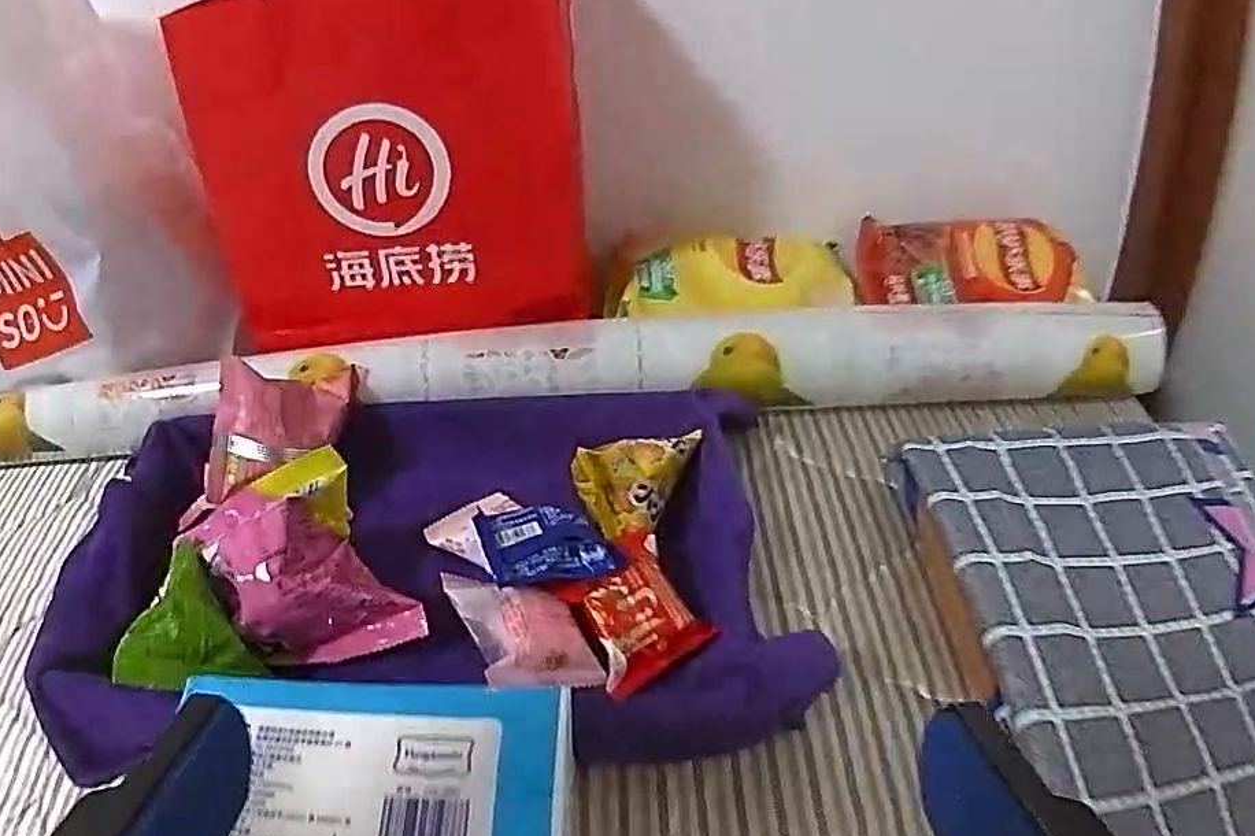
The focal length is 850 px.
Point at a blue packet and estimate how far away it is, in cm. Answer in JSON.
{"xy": [543, 542], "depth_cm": 37.9}
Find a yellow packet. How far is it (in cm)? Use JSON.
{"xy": [626, 480], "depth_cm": 39.8}
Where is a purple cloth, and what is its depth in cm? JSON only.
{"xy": [421, 461], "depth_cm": 47.9}
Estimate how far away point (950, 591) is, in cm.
38.2
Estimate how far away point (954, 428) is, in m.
0.496
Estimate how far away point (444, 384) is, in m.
0.476
